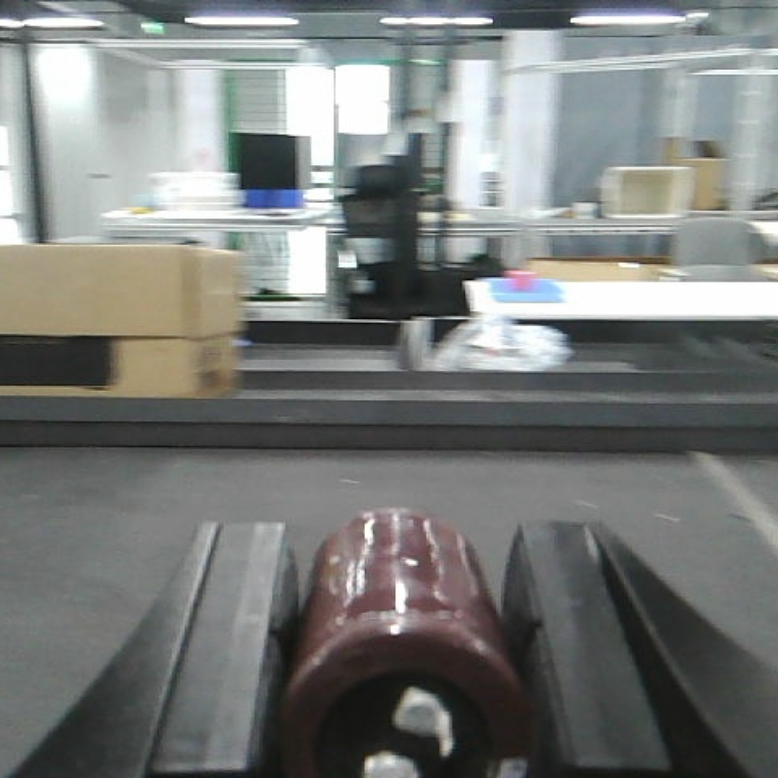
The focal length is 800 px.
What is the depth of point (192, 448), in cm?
112.8
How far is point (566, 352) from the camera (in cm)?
193.2
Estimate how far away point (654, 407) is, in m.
1.079
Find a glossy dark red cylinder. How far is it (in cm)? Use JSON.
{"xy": [401, 624], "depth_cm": 8.8}
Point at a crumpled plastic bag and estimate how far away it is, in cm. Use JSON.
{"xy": [498, 344], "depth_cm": 174.4}
